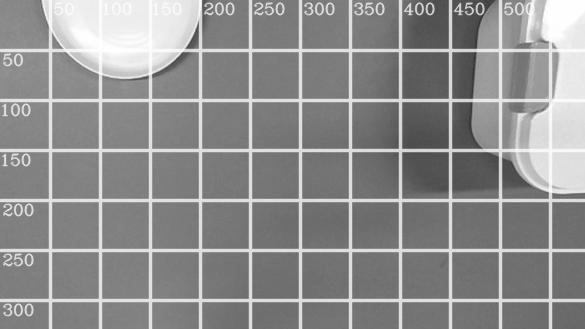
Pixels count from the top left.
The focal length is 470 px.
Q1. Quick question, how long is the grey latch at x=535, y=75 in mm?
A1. 66

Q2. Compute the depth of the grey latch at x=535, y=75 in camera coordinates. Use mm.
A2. 446

